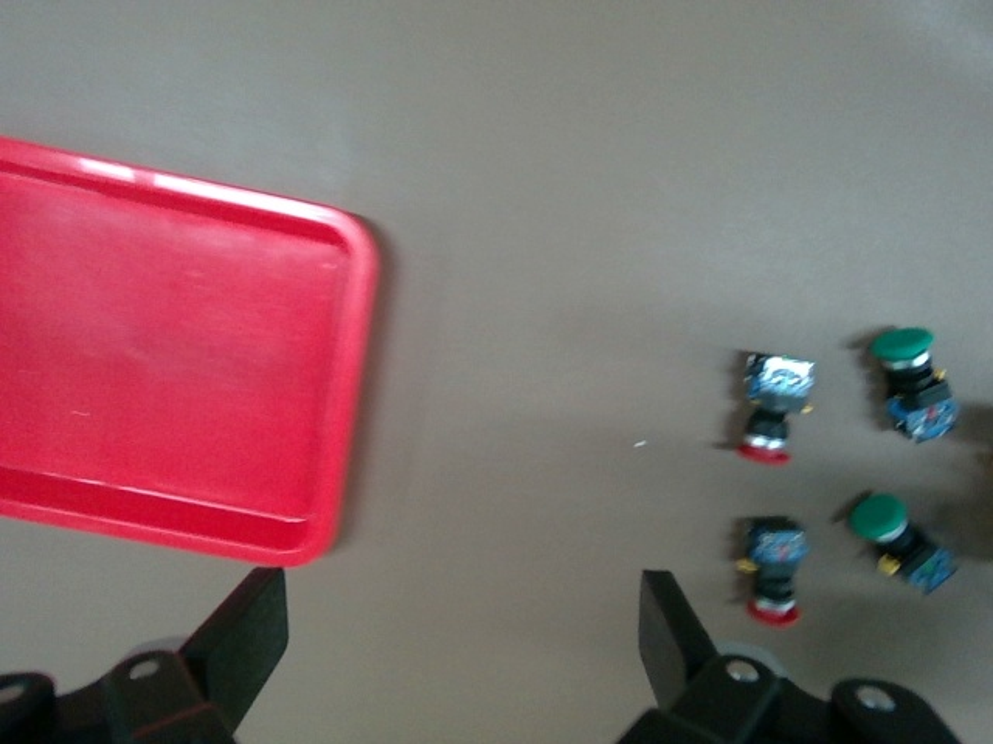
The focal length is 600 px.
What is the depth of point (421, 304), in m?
0.437
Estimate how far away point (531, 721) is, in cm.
51.3
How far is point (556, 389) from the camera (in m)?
0.452
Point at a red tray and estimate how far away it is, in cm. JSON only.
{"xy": [183, 316], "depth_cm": 43.5}
